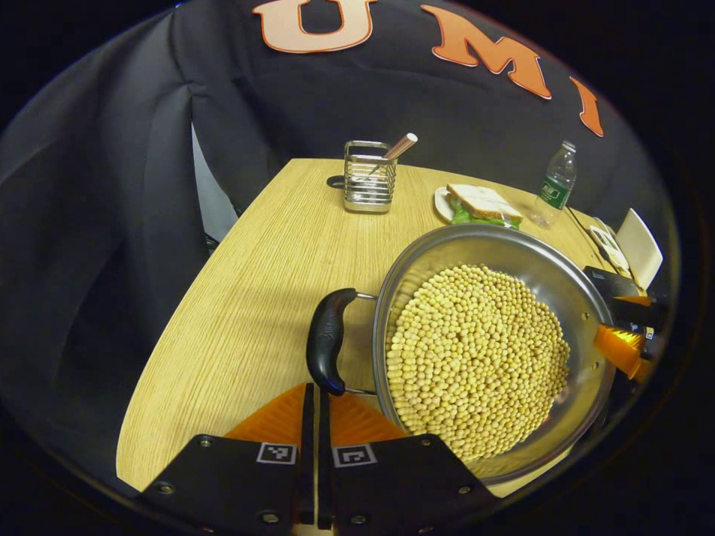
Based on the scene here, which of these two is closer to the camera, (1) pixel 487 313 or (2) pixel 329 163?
(1) pixel 487 313

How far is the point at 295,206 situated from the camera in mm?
264

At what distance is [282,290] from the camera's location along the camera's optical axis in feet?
0.59

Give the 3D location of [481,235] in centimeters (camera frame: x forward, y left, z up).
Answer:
(18.8, -11.0, 3.2)

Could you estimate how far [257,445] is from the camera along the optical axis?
55 mm

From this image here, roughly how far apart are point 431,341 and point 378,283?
0.07 metres

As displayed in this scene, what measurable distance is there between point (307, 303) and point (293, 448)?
127 millimetres

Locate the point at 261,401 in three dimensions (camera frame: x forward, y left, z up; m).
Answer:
(0.120, 0.056, -0.097)

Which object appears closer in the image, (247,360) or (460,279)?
(247,360)

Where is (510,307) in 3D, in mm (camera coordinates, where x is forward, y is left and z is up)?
(188, -144, -39)

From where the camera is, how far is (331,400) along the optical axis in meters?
0.10

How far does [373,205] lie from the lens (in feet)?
0.83

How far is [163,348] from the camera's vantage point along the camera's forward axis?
0.418 feet

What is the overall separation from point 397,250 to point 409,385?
0.460 feet

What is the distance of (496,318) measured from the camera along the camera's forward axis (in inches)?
7.05

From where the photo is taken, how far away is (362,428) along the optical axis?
0.261 feet

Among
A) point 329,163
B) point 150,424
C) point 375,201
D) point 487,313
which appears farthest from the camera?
point 329,163

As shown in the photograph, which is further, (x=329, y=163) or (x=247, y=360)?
(x=329, y=163)

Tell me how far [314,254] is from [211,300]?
4.01 inches

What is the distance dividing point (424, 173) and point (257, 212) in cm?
29.4

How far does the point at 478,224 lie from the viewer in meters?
0.19

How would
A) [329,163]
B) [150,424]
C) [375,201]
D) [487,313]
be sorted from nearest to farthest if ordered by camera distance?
[150,424], [487,313], [375,201], [329,163]

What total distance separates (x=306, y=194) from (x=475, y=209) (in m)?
0.21
